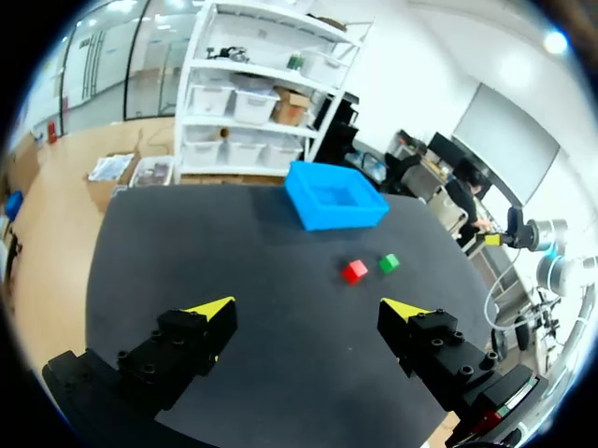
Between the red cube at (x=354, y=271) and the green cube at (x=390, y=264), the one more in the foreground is the red cube.
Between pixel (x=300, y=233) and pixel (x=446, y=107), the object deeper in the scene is pixel (x=446, y=107).
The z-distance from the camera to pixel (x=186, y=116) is 971 mm.
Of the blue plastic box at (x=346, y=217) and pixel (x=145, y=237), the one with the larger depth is the blue plastic box at (x=346, y=217).
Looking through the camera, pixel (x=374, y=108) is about 1983 mm away.
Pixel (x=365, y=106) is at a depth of 1941 mm.
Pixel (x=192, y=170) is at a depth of 1284 mm.
